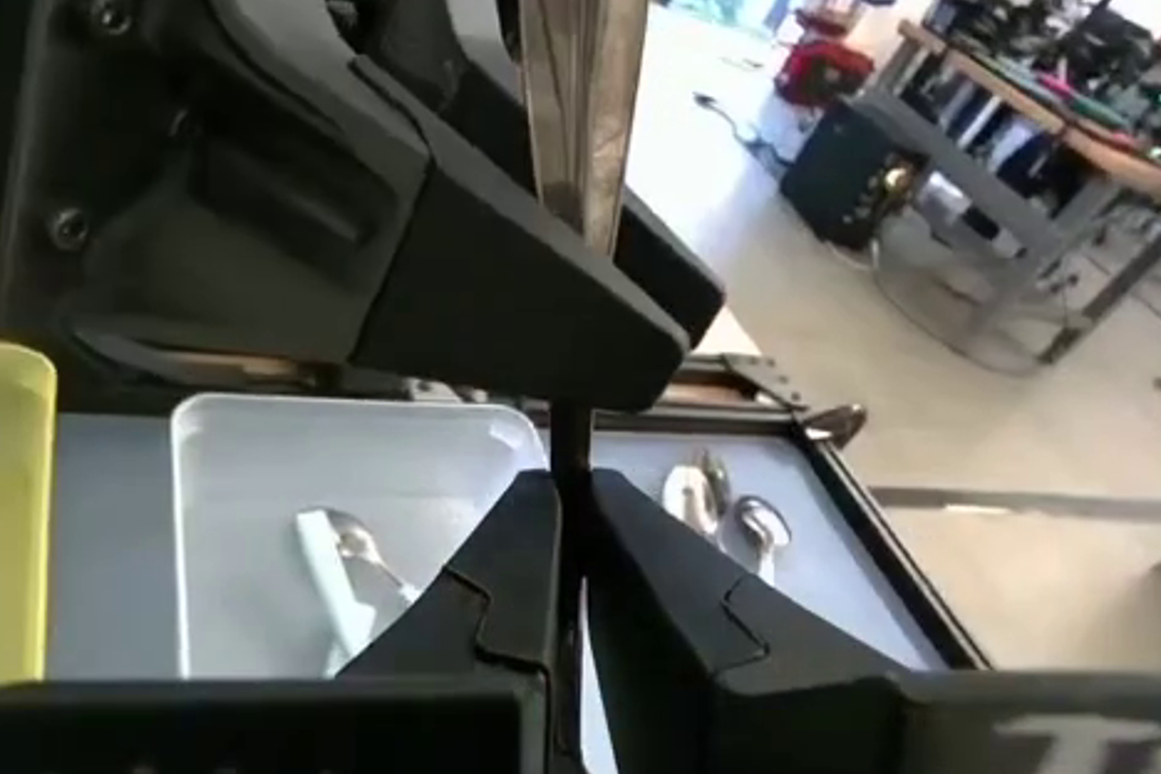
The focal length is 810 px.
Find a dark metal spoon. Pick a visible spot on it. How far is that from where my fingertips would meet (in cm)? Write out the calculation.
Where the fingertips would meet: at (587, 518), depth ≈ 10.9 cm
Dark metal spoon: at (581, 85), depth ≈ 9.3 cm
Forward = object depth - fingertip depth = 9.3 - 10.9 = -1.6 cm
Right of the fingertips ≈ -0.2 cm
Down from the fingertips ≈ -5.3 cm
Distance = sqrt(forward^2 + right^2 + down^2) = sqrt((-1.6)^2 + (-0.2)^2 + (-5.3)^2) = 5.5 cm
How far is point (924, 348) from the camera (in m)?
3.07
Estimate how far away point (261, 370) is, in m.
0.48
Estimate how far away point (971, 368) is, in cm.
309.6
